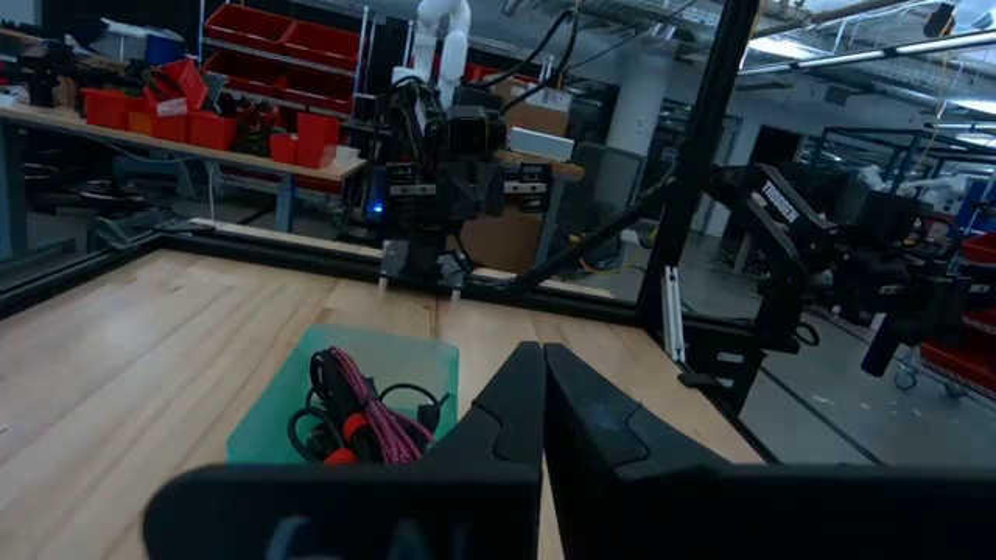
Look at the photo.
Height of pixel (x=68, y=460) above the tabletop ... 0 cm.
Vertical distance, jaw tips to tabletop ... 21 cm.
